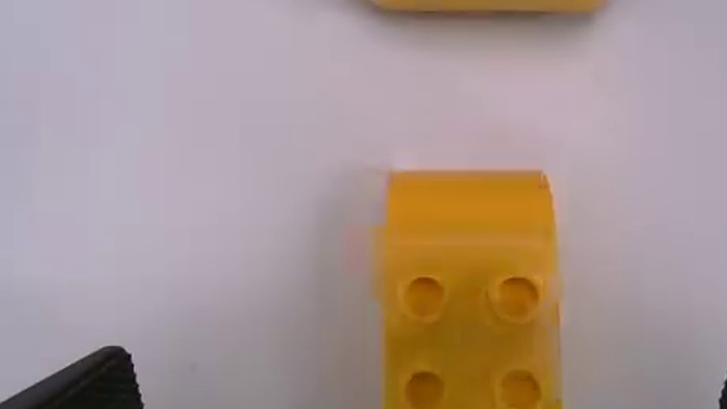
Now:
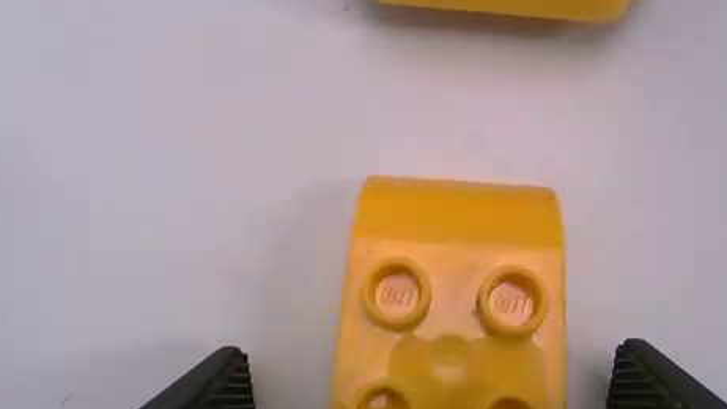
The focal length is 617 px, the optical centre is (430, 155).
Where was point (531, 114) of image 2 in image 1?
[526, 94]
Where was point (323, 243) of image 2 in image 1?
[356, 230]
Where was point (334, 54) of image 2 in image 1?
[342, 50]
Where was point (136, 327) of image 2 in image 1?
[215, 313]
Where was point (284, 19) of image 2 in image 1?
[290, 19]
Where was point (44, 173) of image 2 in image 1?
[108, 189]
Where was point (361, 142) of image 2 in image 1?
[377, 136]
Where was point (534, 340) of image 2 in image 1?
[535, 326]
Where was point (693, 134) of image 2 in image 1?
[674, 101]
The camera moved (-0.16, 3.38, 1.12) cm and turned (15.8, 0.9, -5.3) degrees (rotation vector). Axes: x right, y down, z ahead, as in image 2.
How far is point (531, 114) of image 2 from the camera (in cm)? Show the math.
Match in image 1: (526, 94)
Lens distortion: small
With the camera's turn undone = (526, 94) rotated by (-15.8, -0.9, 5.3) degrees = (515, 274)
Disparity in y = 274 − 114 = 160 px
Pixels from centre = 274 − 155 = 119 px
Depth = (focal length × move down − pixels from centre × move ahead) / disparity = (617 × 3.38 − 119 × 1.12) / 160 = (2085.46 − 133.28) / 160 = 1952.18 / 160 = 12.2 cm
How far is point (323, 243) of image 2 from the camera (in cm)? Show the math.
Match in image 1: (356, 230)
Lens distortion: small
With the camera's turn undone = (356, 230) rotated by (-15.8, -0.9, 5.3) degrees = (325, 405)
Disparity in y = 405 − 243 = 162 px
Pixels from centre = 405 − 155 = 250 px
Depth = (focal length × move down − pixels from centre × move ahead) / disparity = (617 × 3.38 − 250 × 1.12) / 162 = (2085.46 − 280) / 162 = 1805.46 / 162 = 11.1 cm
